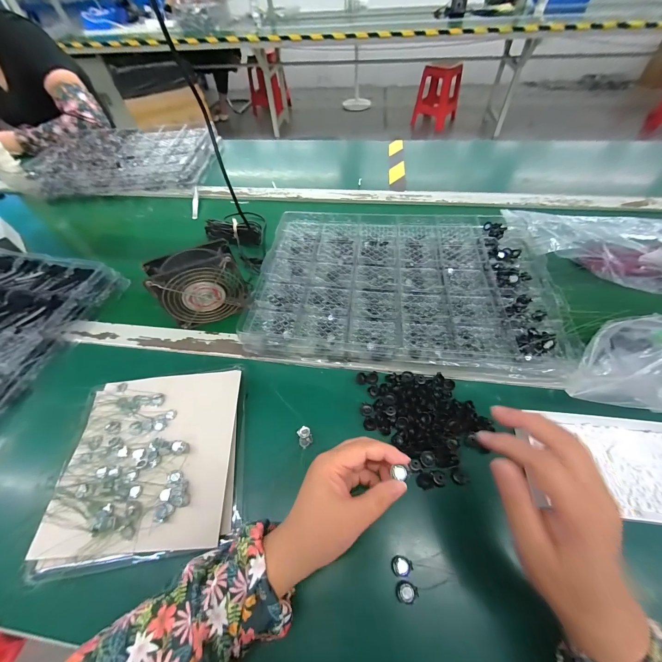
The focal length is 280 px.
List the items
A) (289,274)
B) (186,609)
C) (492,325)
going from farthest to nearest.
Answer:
(289,274)
(492,325)
(186,609)

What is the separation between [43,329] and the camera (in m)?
0.421

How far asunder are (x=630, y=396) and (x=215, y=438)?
461 millimetres

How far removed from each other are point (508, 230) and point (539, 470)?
0.438 meters

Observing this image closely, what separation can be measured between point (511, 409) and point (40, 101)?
63.27 inches

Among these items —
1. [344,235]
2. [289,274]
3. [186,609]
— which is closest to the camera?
[186,609]

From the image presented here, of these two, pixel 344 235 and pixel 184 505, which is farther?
pixel 344 235

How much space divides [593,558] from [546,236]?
46.7 centimetres

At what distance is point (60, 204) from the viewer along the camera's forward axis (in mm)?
790

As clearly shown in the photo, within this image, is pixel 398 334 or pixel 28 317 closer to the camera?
pixel 398 334

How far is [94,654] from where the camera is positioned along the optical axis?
19.8 cm

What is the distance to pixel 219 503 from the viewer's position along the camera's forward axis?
297 millimetres

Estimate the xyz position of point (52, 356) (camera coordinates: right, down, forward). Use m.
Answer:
(-0.416, 0.038, 0.423)

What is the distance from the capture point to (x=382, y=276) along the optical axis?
0.466 metres

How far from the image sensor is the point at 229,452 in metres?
0.324

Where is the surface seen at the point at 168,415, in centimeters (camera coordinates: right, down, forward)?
(-20.0, 10.5, 35.1)

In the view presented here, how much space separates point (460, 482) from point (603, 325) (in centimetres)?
25.2

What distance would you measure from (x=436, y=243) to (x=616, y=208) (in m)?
0.446

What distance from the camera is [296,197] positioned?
2.250ft

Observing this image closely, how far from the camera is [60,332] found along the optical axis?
437 millimetres

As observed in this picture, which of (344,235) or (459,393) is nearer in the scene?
(459,393)

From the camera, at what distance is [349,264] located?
0.483 m

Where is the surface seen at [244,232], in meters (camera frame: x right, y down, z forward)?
(-0.180, -0.205, 0.591)
